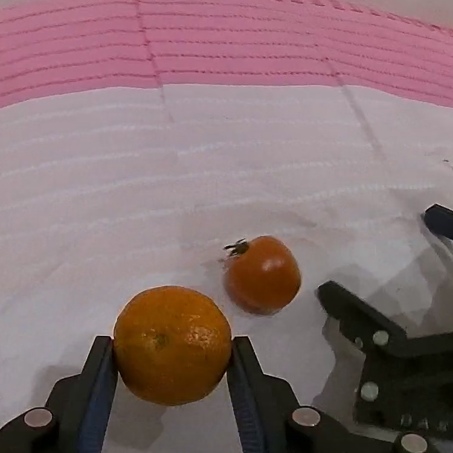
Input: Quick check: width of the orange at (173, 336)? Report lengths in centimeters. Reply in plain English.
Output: The orange at (173, 336) is approximately 3.5cm in width.
